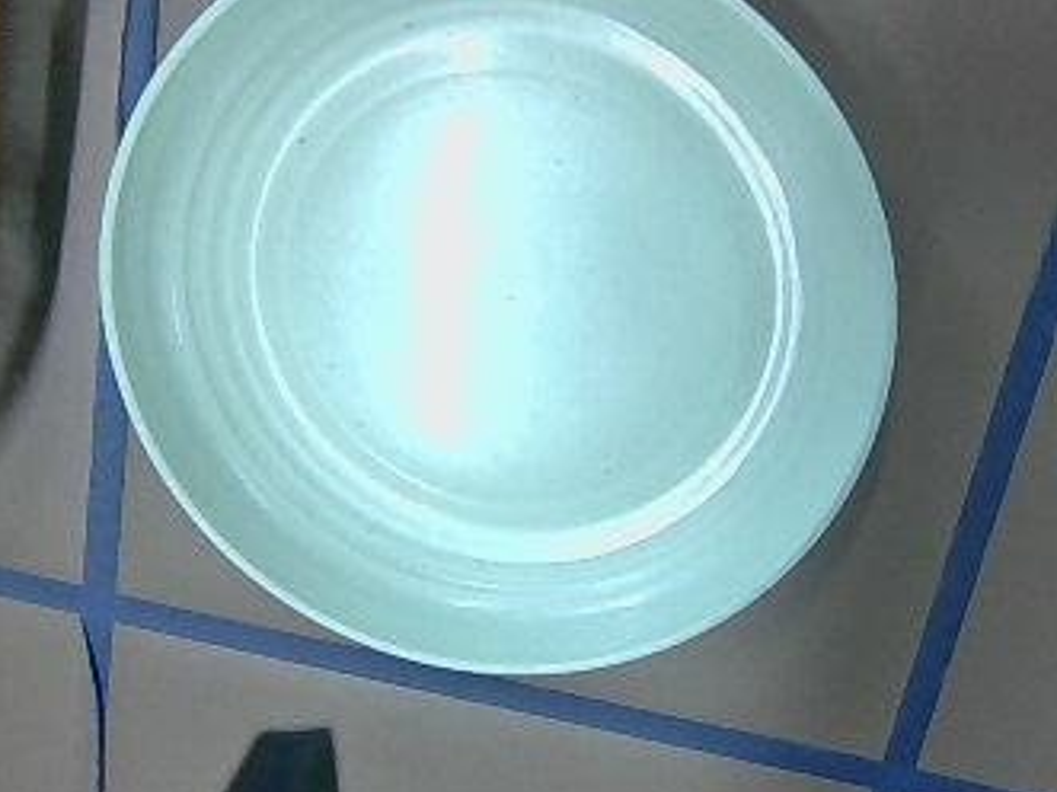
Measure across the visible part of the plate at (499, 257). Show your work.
Actual span ≈ 19.6 cm
Edge pixels: (103, 290), (892, 290)
Span in pixels = 892 − 103 = 789 px
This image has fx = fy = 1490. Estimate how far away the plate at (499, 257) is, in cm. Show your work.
Distance from the camera = focal length × actual span ÷ span in pixels = 1490 × 19.6 ÷ 789 = 37.0 cm
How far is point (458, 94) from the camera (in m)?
0.37
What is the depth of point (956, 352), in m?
0.39
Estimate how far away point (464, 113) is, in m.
0.37
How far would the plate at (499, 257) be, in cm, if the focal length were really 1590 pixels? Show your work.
Distance from the camera = focal length × actual span ÷ span in pixels = 1590 × 19.6 ÷ 789 = 39.5 cm
